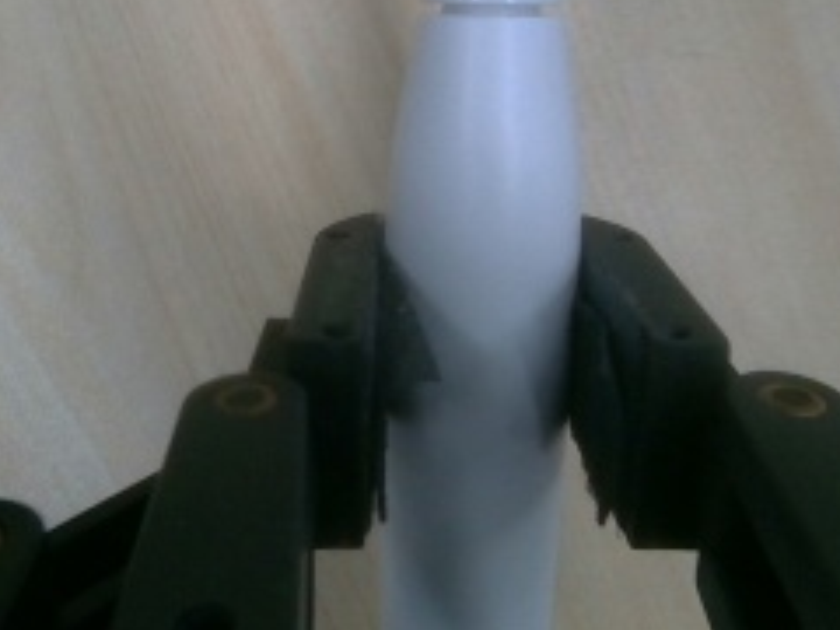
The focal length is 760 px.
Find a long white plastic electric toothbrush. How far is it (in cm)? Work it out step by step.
Pixel: (481, 208)
Endpoints: (386, 223), (579, 225)
Size in the image = √((579 − 386)² + (225 − 223)²) = 193 px
Actual size ≈ 2.2 cm
Depth = focal length × actual size / size in the image = 760 × 2.2 / 193 = 8.7 cm
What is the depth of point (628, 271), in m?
0.085
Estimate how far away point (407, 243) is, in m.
0.087
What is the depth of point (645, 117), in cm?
13.3
